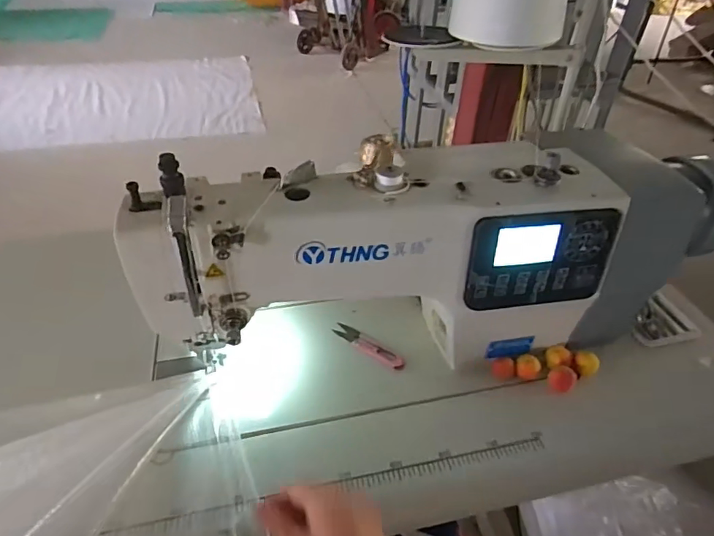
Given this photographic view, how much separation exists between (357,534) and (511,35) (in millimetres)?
646

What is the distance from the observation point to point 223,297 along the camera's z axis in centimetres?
44.6

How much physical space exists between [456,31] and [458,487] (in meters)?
0.604

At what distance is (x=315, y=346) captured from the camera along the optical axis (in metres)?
0.597

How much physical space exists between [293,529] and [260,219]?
0.244 metres

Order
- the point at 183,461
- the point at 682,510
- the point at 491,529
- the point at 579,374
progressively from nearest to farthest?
the point at 183,461 → the point at 579,374 → the point at 682,510 → the point at 491,529

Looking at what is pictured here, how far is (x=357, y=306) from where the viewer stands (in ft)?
2.125

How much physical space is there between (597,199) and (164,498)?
485 mm

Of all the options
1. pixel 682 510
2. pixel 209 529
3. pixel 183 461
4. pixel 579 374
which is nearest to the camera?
pixel 209 529

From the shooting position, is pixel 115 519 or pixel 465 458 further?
pixel 465 458

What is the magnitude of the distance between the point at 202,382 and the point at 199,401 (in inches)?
0.80

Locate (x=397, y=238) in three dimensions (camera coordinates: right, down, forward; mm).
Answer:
(36, -27, 441)

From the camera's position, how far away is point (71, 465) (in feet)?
1.302

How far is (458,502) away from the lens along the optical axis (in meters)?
0.483

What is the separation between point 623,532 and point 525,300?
0.624m

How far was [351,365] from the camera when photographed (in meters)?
0.593

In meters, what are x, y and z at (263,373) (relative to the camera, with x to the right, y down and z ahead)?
(-0.110, 0.124, 0.583)

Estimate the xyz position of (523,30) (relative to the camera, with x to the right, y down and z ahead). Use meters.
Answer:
(0.231, -0.329, 0.679)

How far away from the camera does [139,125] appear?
252.7cm

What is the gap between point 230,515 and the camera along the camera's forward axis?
17.39 inches

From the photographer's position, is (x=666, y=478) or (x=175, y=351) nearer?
(x=175, y=351)

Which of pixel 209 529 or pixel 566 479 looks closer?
pixel 209 529

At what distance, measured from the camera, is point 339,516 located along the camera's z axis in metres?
0.375
